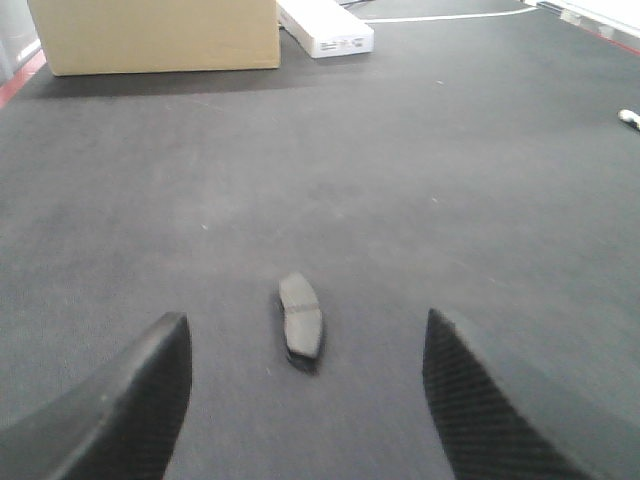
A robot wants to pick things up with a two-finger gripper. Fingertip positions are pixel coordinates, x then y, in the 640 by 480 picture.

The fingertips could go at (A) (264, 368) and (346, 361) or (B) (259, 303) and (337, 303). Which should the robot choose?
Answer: B

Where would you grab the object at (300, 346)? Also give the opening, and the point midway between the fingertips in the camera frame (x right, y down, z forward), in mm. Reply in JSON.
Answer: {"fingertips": [[272, 322], [332, 316]], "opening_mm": 54, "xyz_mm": [-6, 91, 445]}

